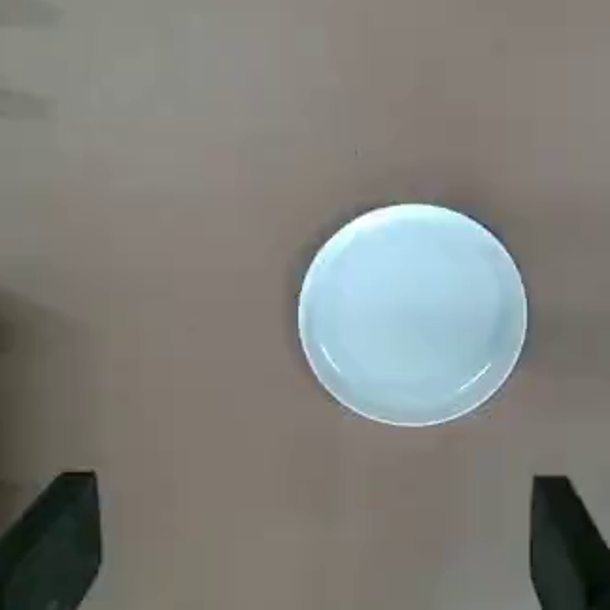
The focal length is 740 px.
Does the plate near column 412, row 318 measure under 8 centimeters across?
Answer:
No.
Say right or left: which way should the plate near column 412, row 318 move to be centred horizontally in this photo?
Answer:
Left.
